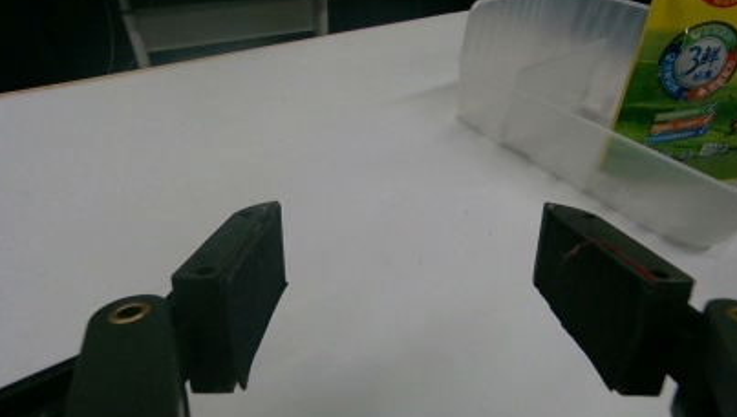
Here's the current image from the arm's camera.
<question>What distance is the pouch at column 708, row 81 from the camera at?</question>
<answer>24.1 centimetres</answer>
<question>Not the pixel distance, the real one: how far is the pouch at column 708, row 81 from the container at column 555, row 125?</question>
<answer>9.0 centimetres</answer>
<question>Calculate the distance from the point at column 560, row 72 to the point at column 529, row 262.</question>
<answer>18.8 centimetres</answer>
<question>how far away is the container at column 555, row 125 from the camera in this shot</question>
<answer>27.3 centimetres</answer>
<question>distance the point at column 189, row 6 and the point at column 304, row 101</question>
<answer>138.7 centimetres</answer>
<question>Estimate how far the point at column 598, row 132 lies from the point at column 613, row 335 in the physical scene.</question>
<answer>22.0 centimetres</answer>
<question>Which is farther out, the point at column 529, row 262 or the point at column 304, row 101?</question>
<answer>The point at column 304, row 101</answer>
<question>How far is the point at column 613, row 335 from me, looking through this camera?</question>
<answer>7.0 centimetres</answer>
